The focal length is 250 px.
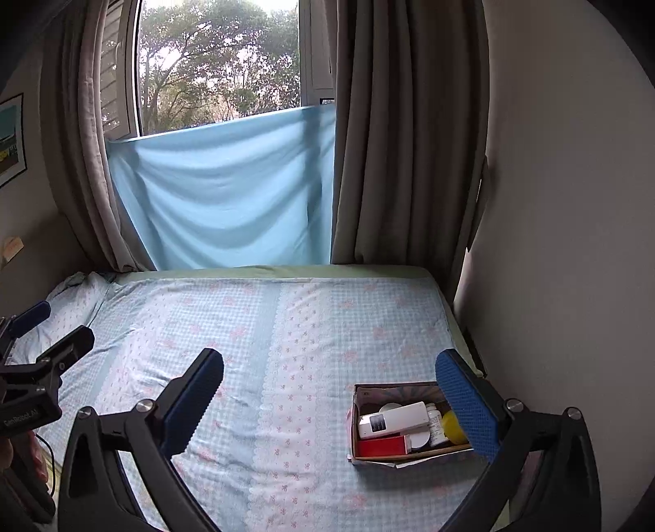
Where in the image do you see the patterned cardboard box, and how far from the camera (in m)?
[358, 426], 0.471 m

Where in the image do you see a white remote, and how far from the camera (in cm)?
(393, 420), 46.9 cm

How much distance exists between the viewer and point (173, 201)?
106.1 centimetres

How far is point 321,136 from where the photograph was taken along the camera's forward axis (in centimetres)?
91.7

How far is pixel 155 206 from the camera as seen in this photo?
3.502 ft

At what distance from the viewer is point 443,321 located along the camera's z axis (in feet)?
2.501

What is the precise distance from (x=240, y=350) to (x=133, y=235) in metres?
1.028

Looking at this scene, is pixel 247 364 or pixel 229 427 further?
pixel 247 364

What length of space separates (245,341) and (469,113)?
1.075 meters

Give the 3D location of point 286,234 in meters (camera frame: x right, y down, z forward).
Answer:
(-0.204, -0.222, 1.194)

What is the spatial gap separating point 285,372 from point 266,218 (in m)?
0.751

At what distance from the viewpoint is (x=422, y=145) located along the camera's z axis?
29.40 inches

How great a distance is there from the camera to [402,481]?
0.398 meters

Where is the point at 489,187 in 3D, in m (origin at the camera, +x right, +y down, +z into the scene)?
(0.571, -0.330, 0.717)

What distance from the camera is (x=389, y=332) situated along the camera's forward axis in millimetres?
745

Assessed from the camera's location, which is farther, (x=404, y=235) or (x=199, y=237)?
(x=199, y=237)

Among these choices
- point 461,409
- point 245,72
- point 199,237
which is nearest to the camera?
point 461,409

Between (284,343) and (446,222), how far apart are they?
745 mm

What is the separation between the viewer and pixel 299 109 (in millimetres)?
844
